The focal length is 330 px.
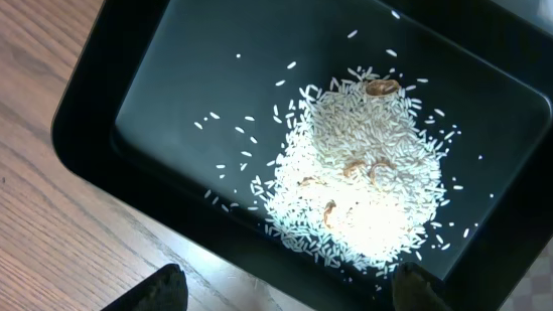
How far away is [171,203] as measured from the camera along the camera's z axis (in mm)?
212

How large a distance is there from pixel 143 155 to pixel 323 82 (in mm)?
131

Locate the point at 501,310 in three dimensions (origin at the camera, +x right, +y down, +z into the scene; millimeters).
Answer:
(153, 106, 213)

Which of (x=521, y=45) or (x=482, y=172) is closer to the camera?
(x=521, y=45)

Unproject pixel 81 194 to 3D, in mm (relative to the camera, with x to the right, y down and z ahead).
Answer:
(-140, 28, 237)

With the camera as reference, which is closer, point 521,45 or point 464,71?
point 521,45

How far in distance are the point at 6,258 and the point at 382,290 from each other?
27.9 centimetres

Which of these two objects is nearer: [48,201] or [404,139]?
[404,139]

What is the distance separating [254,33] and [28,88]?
162mm

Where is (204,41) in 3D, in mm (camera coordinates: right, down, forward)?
(-46, -73, 214)

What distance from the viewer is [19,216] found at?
0.802 ft

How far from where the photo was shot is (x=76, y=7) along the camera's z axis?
8.75 inches

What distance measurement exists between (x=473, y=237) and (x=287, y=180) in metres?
0.129

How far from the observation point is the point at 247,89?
0.214 metres

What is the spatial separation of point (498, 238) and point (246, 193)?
6.35 inches

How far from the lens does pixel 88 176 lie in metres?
0.192

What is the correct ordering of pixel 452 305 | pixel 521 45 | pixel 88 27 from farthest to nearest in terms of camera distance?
pixel 88 27, pixel 521 45, pixel 452 305

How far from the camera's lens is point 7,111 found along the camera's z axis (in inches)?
9.27

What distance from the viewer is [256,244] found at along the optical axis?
0.708 feet

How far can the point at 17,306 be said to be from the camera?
0.833ft

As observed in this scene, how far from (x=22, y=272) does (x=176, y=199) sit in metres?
0.144

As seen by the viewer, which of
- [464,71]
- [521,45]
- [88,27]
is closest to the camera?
[521,45]

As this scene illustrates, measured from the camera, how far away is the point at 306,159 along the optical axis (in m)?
0.213
